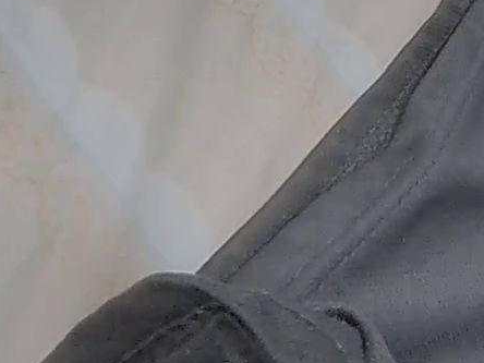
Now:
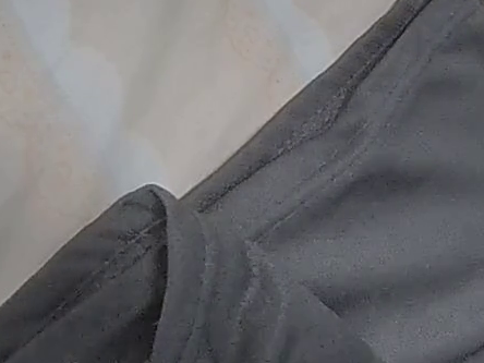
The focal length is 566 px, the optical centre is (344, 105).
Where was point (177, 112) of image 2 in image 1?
[208, 148]
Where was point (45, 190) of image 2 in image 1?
[62, 249]
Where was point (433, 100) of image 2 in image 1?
out of view
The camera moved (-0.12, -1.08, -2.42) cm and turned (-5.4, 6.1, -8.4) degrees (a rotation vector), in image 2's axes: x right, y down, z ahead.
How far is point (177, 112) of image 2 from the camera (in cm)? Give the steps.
In image 1: (208, 148)
Lens distortion: small
Corrected for the turn = (208, 148) rotated by (5.4, -6.1, 8.4) degrees = (142, 70)
Disparity in y = 70 - 112 = -42 px
Pixels from centre = 70 - 105 = -35 px
Depth = (focal length * move down - pixels from centre * move ahead) / disparity = (566 * (-1.08) - (-35) * (-2.42)) / (-42) = (-611.28 - 84.7) / (-42) = -695.98 / (-42) = 16.6 cm
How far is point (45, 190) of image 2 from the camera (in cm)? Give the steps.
In image 1: (62, 249)
Lens distortion: too large to triangulate
Depth: about 13.7 cm
